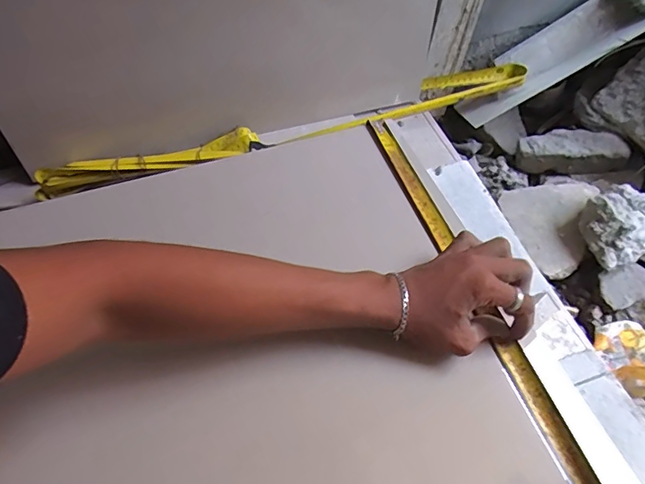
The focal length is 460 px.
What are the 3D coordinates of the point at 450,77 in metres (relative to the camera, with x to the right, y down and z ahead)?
(0.204, -0.262, 0.744)

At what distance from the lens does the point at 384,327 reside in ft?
1.357

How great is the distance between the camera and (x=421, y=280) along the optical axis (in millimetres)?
425

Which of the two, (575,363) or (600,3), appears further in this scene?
(600,3)

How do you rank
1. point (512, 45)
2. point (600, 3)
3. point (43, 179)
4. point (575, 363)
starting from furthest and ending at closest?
point (512, 45), point (600, 3), point (43, 179), point (575, 363)

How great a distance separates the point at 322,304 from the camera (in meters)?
0.376

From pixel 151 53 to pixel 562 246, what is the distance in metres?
0.704

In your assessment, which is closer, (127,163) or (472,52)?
(127,163)

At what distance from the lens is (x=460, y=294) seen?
401mm

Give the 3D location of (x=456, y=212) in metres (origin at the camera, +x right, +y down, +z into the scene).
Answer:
(0.158, -0.034, 0.554)

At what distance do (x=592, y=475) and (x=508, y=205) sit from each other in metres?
0.432

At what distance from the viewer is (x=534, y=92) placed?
2.418 ft

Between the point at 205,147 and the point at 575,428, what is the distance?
1.781 ft

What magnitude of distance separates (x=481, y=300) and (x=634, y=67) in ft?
1.856

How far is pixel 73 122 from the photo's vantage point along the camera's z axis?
0.766 meters

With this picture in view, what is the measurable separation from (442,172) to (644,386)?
1.184 ft

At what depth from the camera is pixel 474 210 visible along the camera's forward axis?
1.826 feet

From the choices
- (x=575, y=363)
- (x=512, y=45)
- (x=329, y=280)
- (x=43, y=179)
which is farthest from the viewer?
(x=512, y=45)

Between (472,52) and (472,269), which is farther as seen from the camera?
(472,52)

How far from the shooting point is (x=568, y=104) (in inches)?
32.14

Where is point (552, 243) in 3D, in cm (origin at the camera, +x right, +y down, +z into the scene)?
(33.9, 0.3, 69.4)

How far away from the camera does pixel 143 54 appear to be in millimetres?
722

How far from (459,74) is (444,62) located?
0.031 m
